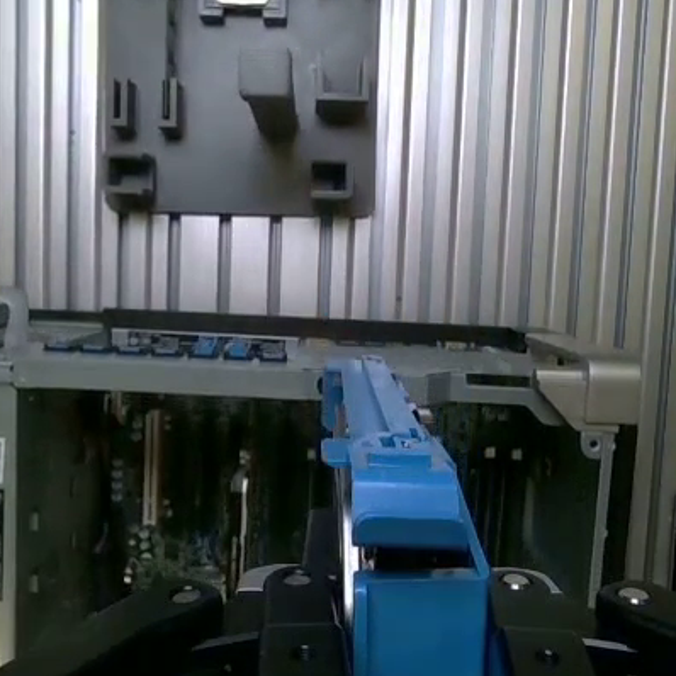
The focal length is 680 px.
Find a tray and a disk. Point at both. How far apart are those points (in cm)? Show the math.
Tray: pixel (243, 133), depth ≈ 50.7 cm
Disk: pixel (398, 481), depth ≈ 11.7 cm
Difference across the image ≈ 18.9 cm
Depth difference = 50.7 − 11.7 = 39.0 cm
Distance = √(difference across the image² + depth difference²) = √(18.9² + 39.0²) = 43.3 cm
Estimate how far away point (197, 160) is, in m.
0.507
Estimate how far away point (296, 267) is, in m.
0.521
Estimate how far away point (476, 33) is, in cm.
51.5
